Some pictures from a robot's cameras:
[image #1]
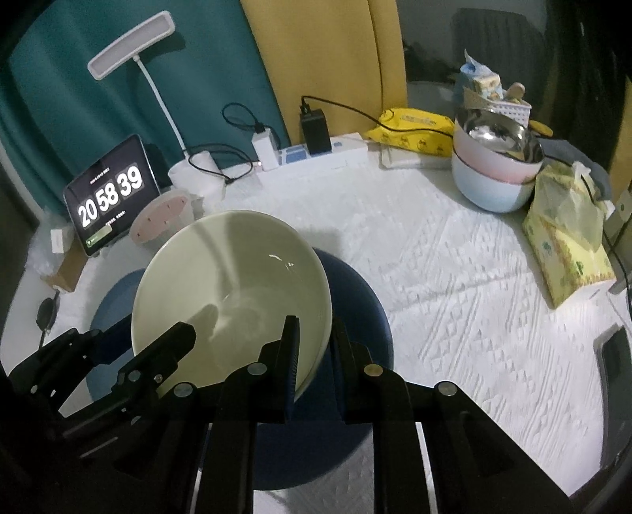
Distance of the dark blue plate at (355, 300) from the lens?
around 5.7 inches
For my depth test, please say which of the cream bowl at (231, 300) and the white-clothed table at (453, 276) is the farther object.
the white-clothed table
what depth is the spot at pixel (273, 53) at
around 10.4 inches
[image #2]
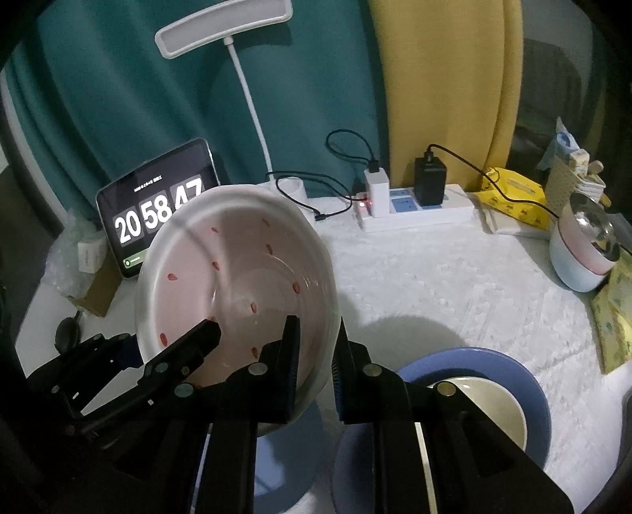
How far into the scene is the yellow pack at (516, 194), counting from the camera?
around 10.5 inches
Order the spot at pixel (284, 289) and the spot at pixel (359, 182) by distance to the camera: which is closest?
the spot at pixel (284, 289)
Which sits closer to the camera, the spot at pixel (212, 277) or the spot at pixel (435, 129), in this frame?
the spot at pixel (212, 277)
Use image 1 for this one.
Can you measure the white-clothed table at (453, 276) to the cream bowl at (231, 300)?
around 8.2 inches
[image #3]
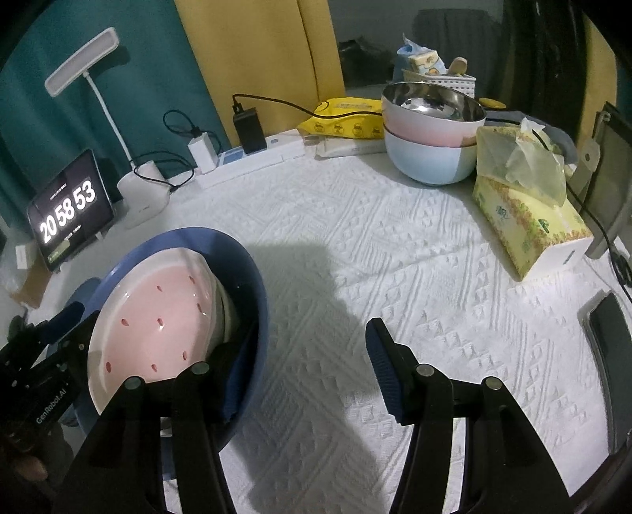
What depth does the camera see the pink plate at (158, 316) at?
around 6.4 inches
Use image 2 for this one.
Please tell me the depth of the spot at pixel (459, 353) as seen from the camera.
around 5.8 inches
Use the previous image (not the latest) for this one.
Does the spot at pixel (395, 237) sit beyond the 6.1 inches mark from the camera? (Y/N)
Y
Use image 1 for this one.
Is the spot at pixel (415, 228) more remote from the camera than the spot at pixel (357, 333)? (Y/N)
Y
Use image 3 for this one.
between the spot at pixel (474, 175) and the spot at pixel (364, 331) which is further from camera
the spot at pixel (474, 175)
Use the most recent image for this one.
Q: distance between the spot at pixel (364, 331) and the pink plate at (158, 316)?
around 6.3 inches
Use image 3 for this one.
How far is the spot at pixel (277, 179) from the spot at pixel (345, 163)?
around 3.9 inches
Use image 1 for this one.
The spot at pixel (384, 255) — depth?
around 10.1 inches
